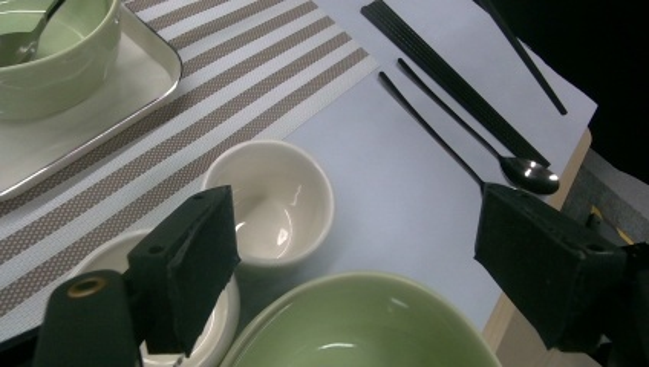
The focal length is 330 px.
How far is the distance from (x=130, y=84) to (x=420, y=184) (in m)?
0.224

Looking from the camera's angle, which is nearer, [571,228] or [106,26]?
[571,228]

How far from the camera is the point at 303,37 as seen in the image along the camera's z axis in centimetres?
29.6

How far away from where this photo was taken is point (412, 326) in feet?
0.520

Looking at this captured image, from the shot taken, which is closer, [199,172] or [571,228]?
[571,228]

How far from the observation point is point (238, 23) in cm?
27.9

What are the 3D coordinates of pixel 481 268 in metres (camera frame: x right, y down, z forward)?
(0.120, 0.065, 0.254)

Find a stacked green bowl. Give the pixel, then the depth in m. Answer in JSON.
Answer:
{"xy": [368, 321], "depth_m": 0.164}

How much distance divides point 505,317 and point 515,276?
0.652 ft

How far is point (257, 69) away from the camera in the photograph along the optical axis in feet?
0.873

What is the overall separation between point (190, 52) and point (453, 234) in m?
0.247

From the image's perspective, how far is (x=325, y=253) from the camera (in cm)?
22.2

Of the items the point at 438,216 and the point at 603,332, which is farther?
the point at 438,216

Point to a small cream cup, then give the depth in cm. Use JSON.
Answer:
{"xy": [271, 201], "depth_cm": 21.4}

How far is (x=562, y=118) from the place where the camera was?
1.192 feet

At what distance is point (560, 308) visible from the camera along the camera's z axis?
6.8 centimetres

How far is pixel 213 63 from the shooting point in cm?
25.5

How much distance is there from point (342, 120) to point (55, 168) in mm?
191

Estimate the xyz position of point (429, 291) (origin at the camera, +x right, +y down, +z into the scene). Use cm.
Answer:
(4.5, 4.7, 14.3)
